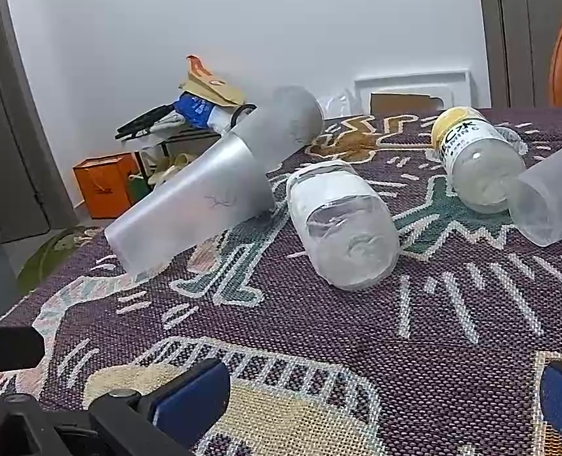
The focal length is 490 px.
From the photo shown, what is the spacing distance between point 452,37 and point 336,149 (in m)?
1.340

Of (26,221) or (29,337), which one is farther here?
(26,221)

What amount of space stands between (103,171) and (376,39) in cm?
160.0

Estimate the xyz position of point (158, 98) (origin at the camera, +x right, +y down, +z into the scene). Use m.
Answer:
(-0.623, -0.633, 2.320)

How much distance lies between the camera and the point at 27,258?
104.00 inches

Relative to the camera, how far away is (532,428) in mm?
196

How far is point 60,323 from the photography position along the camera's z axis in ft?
1.328

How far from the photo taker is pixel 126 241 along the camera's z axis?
0.420m

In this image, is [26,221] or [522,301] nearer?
[522,301]

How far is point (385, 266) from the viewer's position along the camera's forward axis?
33.0cm

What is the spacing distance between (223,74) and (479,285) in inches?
78.89

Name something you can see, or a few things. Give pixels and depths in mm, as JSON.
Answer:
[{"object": "large cup", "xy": [197, 207], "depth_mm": 429}, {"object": "white label", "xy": [329, 190], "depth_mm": 342}, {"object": "yellow cap", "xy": [454, 121], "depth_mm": 426}]

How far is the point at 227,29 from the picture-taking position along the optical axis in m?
2.008

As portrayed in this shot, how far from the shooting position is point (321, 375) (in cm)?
27.4

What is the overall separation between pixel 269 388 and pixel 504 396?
134 mm

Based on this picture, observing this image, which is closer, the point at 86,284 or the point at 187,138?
the point at 86,284

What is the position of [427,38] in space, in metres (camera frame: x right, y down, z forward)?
(0.529, -0.724, 1.694)

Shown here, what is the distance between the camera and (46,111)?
8.593ft
